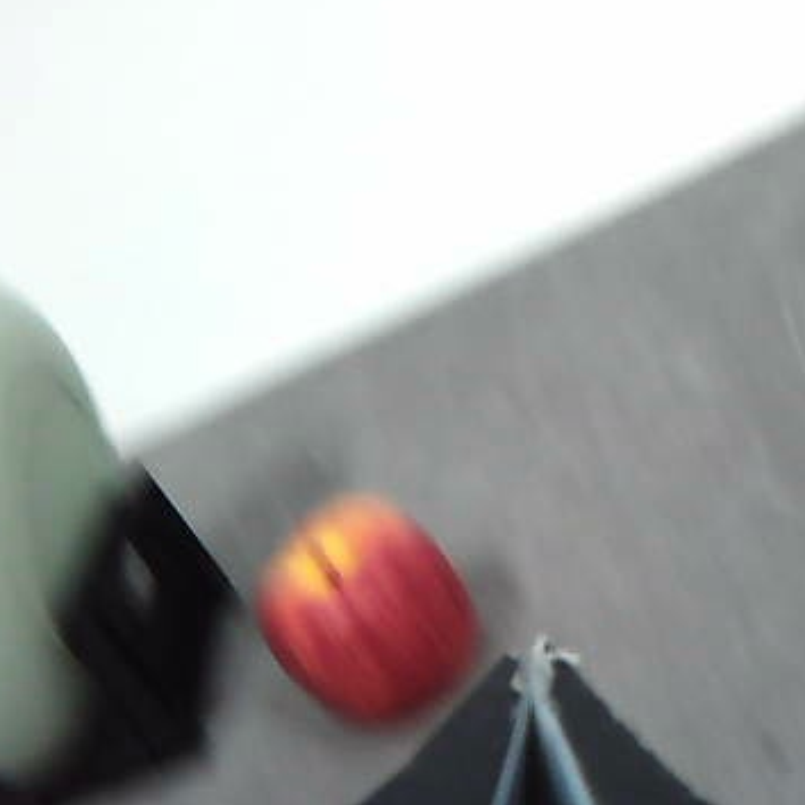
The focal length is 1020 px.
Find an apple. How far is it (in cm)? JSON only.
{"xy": [367, 612], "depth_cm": 35.1}
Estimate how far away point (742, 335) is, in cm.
51.8
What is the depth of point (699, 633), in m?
0.35
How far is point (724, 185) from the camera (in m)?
0.70
